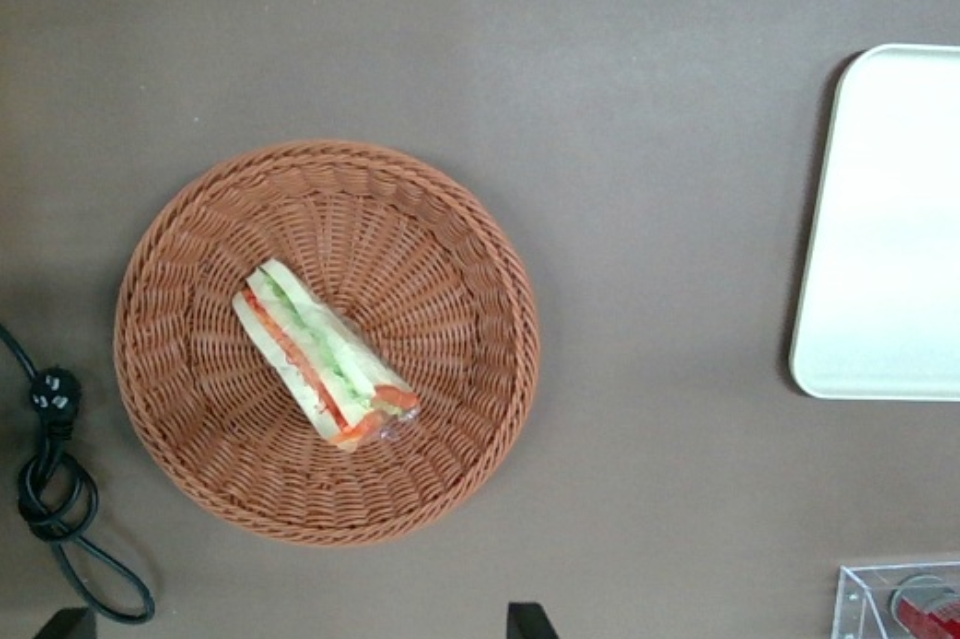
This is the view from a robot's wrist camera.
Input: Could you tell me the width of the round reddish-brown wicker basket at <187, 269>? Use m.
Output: Roughly 0.294 m.
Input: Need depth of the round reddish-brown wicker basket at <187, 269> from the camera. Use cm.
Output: I'd say 51.4 cm.
